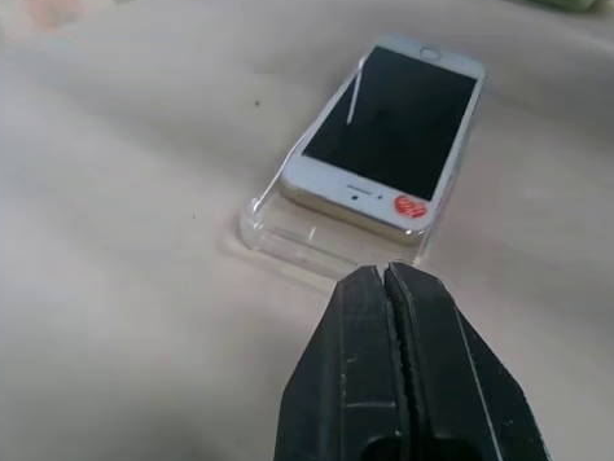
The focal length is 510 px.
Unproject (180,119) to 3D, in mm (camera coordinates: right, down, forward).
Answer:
(-48, -42, 201)

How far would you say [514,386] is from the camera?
6.3 centimetres

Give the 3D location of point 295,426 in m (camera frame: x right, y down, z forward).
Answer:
(-0.001, 0.024, 0.061)

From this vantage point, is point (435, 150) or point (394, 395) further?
point (435, 150)

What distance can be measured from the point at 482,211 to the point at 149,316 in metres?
0.120

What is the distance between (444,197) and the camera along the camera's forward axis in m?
0.183

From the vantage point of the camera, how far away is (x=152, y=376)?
0.122 meters

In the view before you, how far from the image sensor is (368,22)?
291 mm

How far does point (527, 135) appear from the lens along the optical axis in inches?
8.90

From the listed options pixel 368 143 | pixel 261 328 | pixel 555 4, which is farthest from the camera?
pixel 555 4

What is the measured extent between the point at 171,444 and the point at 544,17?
35.9cm

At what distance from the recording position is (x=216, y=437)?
0.112 m

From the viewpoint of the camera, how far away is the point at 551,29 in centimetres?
33.1

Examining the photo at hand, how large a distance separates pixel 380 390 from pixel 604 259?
148 millimetres

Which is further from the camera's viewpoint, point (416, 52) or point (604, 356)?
point (416, 52)

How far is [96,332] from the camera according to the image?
129 millimetres

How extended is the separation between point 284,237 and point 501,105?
5.55 inches
